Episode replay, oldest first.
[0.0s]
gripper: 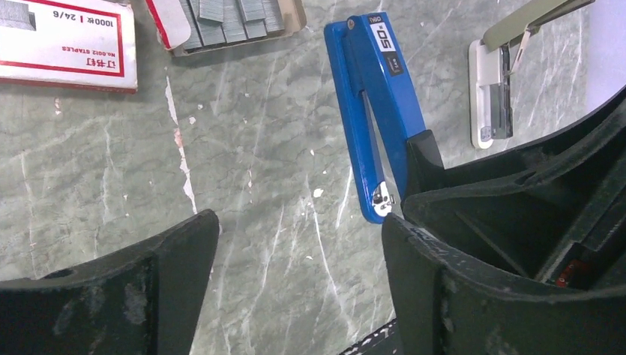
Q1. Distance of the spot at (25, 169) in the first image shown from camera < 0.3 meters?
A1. yes

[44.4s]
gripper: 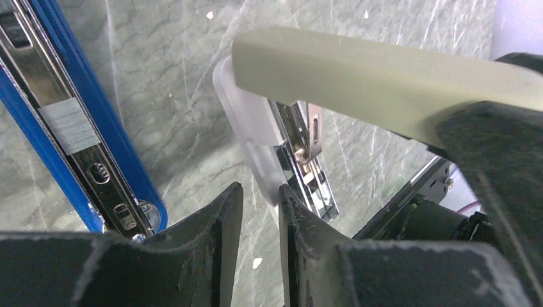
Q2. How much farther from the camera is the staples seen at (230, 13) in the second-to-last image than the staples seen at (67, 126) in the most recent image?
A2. 0.075 meters

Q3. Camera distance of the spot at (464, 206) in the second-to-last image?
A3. 0.164 meters

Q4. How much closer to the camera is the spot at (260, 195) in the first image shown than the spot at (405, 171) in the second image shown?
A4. 0.128 meters

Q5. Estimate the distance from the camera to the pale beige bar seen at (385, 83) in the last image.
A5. 0.074 meters

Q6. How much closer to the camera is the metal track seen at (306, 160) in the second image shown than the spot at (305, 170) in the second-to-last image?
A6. 0.083 meters

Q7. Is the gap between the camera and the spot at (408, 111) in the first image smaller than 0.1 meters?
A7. no

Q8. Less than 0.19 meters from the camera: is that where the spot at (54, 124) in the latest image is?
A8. yes

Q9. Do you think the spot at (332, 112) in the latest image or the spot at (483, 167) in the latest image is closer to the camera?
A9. the spot at (483, 167) in the latest image

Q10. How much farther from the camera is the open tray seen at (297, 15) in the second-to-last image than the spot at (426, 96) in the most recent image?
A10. 0.139 meters

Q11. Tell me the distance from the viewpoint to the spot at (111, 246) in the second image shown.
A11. 0.035 meters

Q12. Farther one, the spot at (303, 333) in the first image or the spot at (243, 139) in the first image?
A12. the spot at (303, 333) in the first image

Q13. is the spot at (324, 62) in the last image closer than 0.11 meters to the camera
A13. yes

